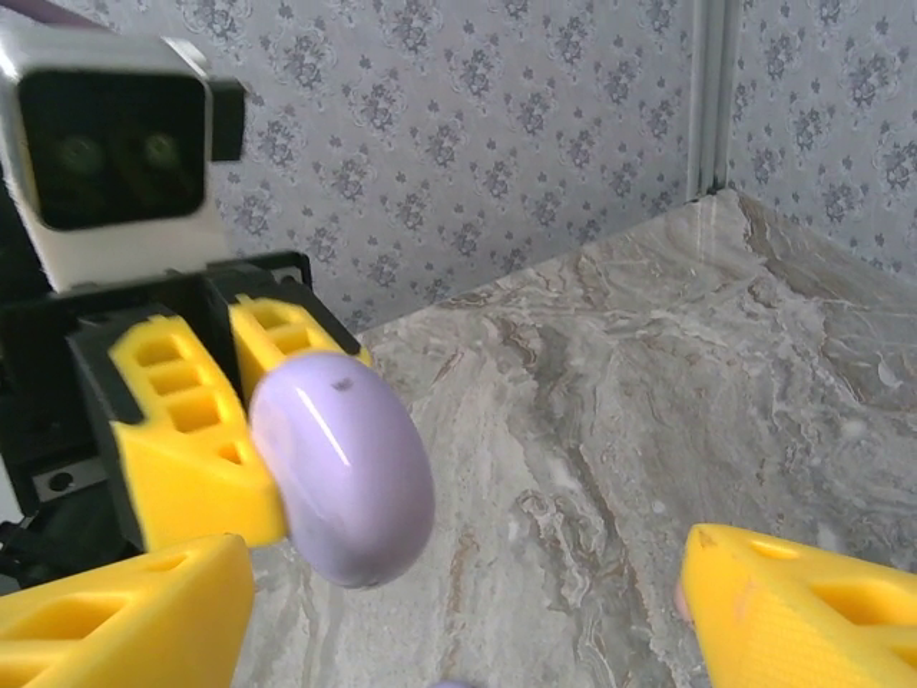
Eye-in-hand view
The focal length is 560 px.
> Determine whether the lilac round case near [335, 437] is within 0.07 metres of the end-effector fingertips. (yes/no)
Yes
